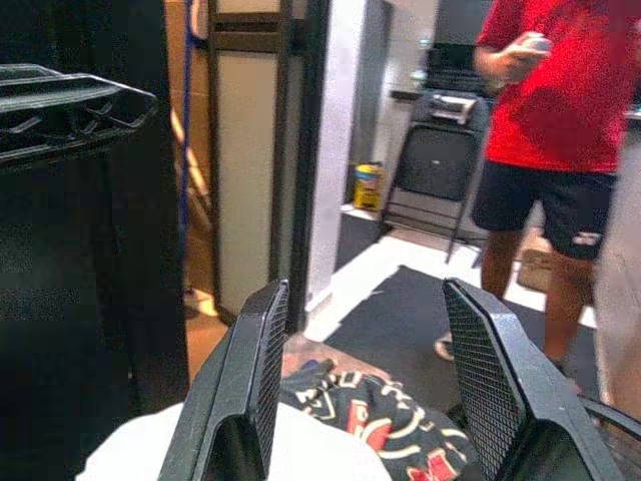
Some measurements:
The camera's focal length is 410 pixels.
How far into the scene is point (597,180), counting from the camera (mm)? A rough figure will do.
1036 millimeters.

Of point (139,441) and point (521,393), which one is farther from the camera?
Point (139,441).

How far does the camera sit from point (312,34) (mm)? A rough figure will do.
1031 millimeters.

